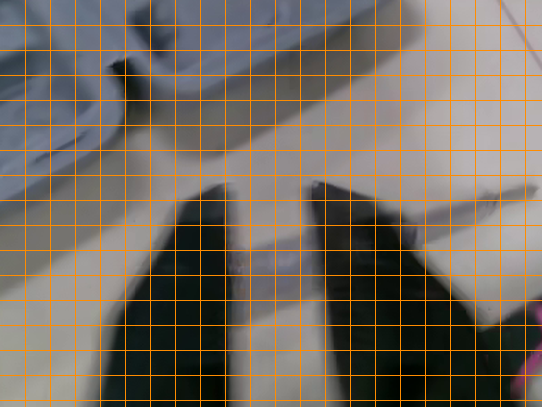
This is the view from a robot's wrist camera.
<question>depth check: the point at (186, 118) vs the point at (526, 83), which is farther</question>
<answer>point at (526, 83)</answer>
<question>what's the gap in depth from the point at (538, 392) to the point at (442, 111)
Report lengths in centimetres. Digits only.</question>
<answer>2.6</answer>
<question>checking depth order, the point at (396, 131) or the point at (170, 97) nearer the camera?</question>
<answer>point at (170, 97)</answer>
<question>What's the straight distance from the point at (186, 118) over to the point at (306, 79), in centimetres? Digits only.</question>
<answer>4.6</answer>
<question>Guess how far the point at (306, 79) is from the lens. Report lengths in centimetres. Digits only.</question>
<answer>18.3</answer>
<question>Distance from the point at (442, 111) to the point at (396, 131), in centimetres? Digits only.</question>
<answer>2.3</answer>
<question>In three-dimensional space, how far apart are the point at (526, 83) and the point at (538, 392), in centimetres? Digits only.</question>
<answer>11.6</answer>
